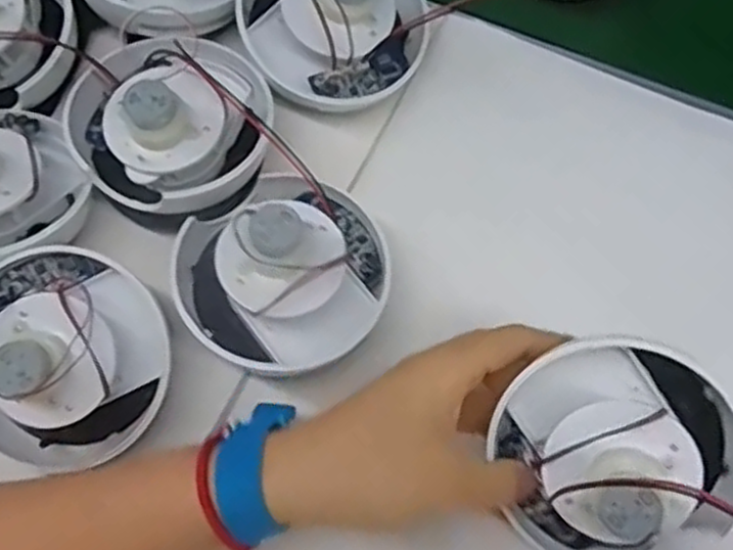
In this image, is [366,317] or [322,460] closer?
[322,460]

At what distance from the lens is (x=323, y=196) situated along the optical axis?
405 mm

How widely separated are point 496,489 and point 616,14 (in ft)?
1.90

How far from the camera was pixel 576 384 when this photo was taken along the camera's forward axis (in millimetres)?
352

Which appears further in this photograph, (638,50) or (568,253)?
(638,50)

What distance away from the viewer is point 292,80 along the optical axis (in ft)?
1.40

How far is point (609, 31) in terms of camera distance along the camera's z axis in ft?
2.50

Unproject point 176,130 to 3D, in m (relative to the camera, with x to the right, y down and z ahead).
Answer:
(-0.097, -0.074, 0.395)

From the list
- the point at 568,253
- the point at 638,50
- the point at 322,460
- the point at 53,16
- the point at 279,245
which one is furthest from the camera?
the point at 638,50

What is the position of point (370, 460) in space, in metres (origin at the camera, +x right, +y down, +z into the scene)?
(0.002, 0.077, 0.325)

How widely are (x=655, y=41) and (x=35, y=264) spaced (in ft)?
2.10

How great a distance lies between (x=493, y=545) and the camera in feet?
1.25

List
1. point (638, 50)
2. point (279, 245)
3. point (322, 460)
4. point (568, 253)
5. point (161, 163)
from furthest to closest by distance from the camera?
point (638, 50)
point (568, 253)
point (161, 163)
point (279, 245)
point (322, 460)

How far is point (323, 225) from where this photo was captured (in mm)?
390

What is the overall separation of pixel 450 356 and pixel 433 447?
0.131ft

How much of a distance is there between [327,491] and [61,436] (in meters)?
0.15

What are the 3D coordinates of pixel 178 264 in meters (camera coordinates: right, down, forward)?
(-0.094, -0.005, 0.391)

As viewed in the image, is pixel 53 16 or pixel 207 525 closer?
pixel 207 525

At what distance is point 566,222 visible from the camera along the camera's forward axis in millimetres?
511

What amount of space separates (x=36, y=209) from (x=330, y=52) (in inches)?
6.98

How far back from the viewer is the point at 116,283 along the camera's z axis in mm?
395

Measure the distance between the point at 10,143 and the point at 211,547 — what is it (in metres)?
0.24

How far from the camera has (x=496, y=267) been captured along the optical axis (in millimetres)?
507
